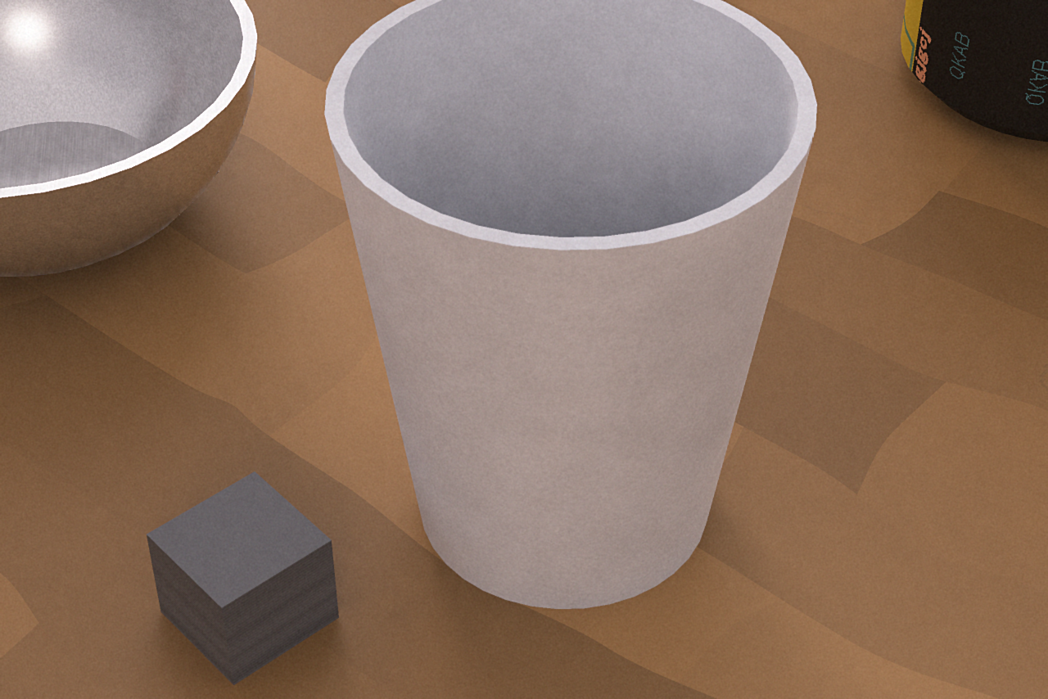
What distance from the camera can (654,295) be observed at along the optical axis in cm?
30.1

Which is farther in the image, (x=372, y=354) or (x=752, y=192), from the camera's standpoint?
(x=372, y=354)

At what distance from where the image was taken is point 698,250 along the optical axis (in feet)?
0.976

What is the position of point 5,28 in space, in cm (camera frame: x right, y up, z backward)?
(-12.3, 7.6, -46.9)

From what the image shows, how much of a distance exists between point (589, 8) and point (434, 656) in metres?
0.119

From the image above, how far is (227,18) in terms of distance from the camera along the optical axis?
0.445 m

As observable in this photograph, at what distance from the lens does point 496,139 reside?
0.363 metres

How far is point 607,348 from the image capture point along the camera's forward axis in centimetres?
30.8

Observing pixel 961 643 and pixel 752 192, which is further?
pixel 961 643

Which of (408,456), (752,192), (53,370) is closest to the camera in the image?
(752,192)

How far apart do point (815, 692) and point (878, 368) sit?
0.288 ft

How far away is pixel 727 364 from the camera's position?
1.075 feet

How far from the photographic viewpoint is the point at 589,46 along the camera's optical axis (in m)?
0.355

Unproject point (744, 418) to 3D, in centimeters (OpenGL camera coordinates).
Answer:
(4.5, -1.4, -39.9)

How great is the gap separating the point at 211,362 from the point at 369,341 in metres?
0.033

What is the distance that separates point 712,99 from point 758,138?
0.045 ft

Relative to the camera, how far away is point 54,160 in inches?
18.07
